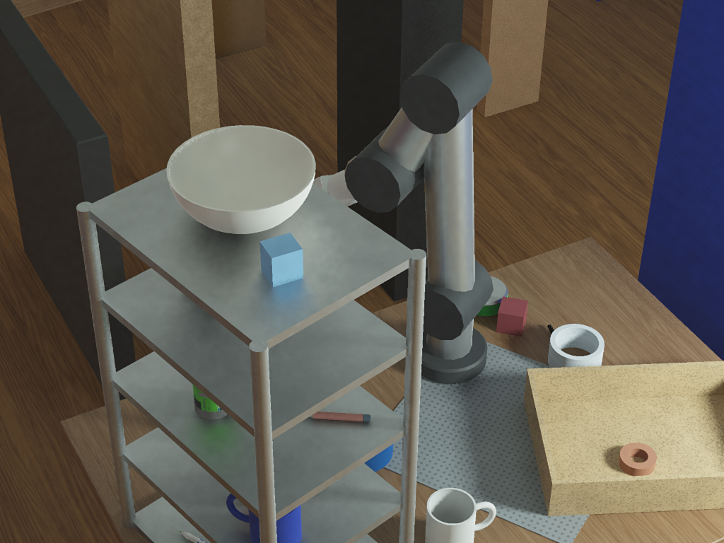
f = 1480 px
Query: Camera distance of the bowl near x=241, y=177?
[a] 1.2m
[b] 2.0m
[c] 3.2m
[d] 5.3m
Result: [b] 2.0m
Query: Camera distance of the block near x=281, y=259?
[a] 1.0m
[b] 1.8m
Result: [b] 1.8m
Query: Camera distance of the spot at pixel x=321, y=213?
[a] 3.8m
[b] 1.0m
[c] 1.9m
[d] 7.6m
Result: [c] 1.9m
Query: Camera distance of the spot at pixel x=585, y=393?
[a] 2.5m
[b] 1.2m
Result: [a] 2.5m
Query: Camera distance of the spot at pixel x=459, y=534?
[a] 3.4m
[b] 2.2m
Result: [b] 2.2m
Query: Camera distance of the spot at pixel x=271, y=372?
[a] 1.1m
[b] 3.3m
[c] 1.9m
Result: [c] 1.9m
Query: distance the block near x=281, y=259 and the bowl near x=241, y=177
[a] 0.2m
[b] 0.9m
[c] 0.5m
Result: [a] 0.2m
